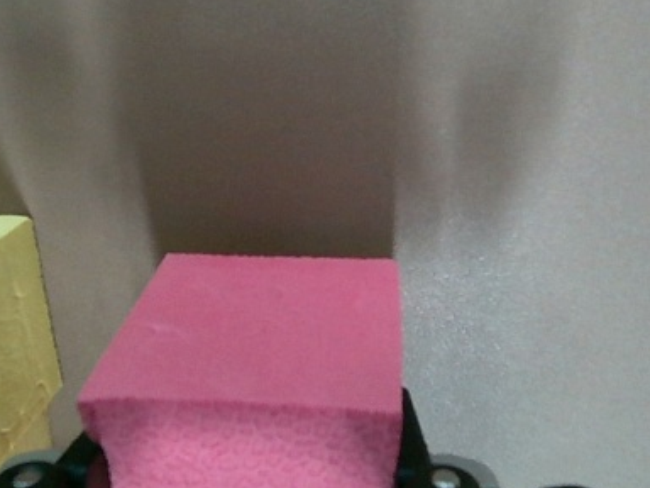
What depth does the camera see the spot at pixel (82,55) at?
Roughly 17cm.

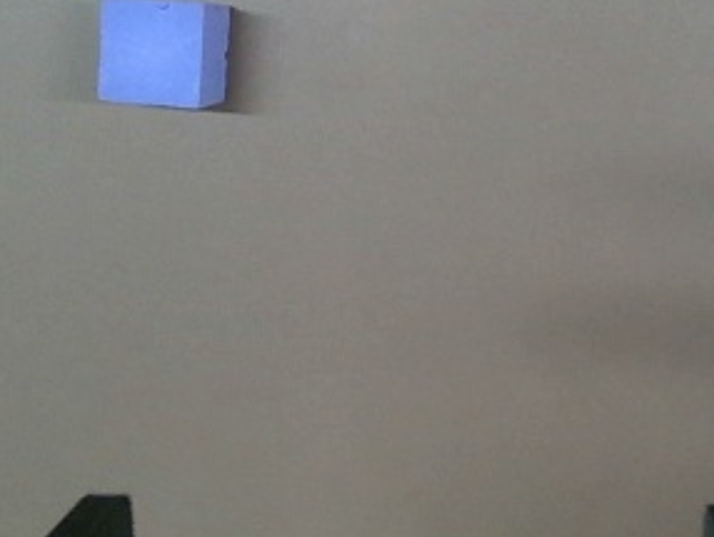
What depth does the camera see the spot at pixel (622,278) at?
Roughly 61cm.

